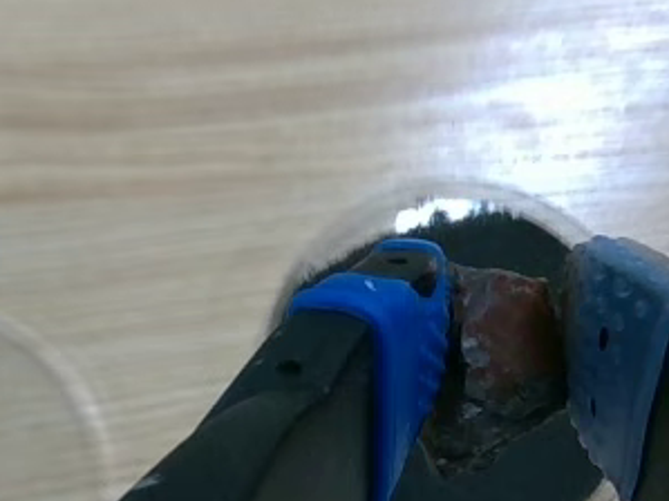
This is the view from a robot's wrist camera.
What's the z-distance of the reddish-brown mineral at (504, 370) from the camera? 144 mm
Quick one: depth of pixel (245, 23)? 236 mm
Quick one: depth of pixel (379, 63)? 234 mm
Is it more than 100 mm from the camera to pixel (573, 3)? Yes
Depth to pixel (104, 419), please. 211 mm
